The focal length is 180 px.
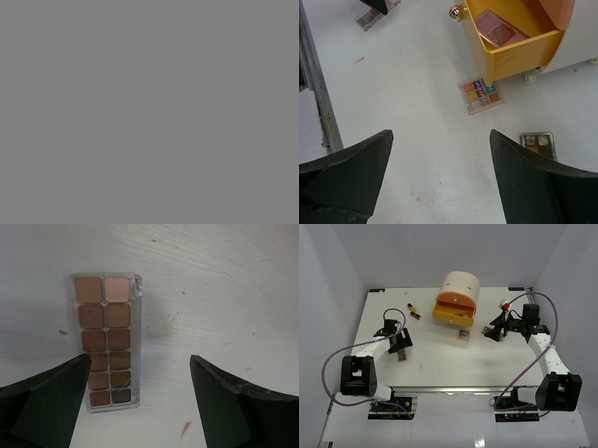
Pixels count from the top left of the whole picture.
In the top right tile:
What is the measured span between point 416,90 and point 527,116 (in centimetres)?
22.8

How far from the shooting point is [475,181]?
31.6cm

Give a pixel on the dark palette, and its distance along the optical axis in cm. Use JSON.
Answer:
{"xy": [538, 144], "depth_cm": 30.9}

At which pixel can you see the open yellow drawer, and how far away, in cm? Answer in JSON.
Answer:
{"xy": [518, 51], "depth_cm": 20.2}

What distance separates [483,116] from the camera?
1.145 feet

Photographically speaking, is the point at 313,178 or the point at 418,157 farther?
the point at 418,157

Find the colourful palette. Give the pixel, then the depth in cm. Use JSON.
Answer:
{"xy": [481, 95], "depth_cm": 35.9}

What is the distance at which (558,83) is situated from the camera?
342 millimetres

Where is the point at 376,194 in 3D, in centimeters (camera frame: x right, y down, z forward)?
(-4.7, 5.3, 12.0)

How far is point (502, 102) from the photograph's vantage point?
349mm

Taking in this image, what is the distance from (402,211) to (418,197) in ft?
0.12

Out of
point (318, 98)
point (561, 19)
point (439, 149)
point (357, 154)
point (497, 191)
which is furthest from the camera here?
point (318, 98)

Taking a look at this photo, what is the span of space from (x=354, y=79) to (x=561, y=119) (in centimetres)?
45.4

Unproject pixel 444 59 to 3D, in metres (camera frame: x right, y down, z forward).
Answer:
(-0.009, -0.124, 0.408)

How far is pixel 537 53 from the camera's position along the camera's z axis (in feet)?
0.71

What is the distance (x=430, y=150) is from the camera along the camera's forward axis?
1.141 feet

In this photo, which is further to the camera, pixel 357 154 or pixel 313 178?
pixel 357 154

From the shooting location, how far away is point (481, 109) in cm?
35.1

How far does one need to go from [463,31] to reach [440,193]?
349 mm

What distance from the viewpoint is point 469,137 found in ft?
1.12
